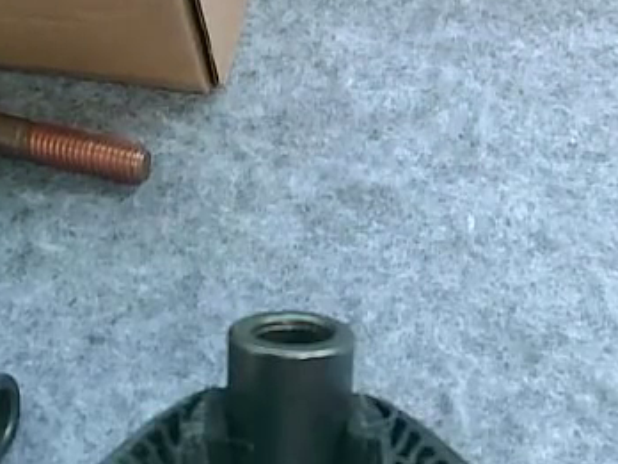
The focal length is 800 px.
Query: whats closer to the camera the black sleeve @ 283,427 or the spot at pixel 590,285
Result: the black sleeve @ 283,427
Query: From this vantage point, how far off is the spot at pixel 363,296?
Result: 17.0 centimetres
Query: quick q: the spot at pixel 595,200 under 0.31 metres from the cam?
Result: yes
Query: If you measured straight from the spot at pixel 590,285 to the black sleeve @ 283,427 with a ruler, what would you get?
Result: 8.7 centimetres
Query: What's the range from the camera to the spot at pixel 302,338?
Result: 11.9 centimetres
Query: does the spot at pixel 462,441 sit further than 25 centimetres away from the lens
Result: no
